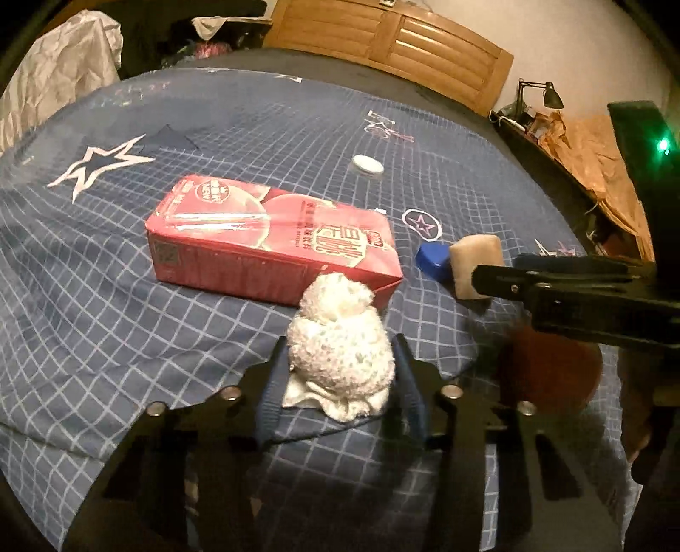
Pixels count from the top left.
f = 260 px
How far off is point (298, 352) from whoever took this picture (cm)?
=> That's 10.0 cm.
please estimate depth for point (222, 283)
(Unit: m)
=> Estimated at 0.117 m.
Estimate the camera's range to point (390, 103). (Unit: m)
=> I'd estimate 0.564 m.
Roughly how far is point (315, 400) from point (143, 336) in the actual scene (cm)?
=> That's roughly 8.6 cm.
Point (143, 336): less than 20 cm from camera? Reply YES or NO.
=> YES.
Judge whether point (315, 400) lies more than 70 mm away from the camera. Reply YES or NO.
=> YES.
